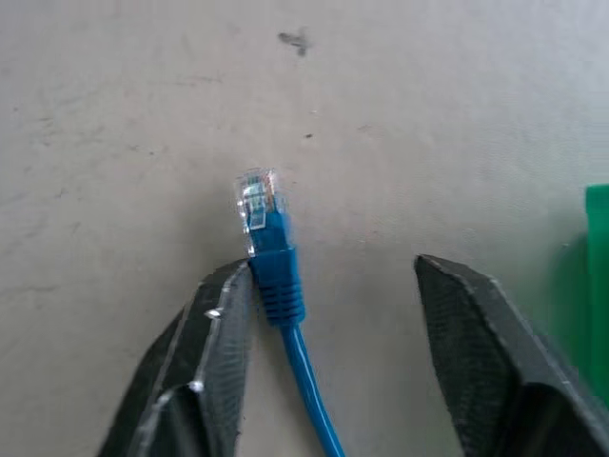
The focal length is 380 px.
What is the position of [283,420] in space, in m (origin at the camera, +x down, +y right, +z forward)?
(0.053, -0.004, 0.103)

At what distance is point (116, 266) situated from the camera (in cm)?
10.3

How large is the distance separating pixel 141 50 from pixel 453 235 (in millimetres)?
106

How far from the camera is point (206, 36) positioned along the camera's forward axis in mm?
108

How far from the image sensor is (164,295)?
10.3 centimetres

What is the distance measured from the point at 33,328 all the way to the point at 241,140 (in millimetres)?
76

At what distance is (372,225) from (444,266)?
25 mm

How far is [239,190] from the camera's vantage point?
107 mm

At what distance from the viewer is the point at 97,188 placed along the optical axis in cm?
10.3

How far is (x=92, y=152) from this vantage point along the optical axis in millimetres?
103

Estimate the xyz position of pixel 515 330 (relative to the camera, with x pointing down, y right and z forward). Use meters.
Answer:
(0.018, 0.037, 0.064)

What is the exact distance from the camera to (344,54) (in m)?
0.11

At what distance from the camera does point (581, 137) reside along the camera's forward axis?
0.392ft

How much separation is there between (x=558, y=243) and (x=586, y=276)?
0.046 ft
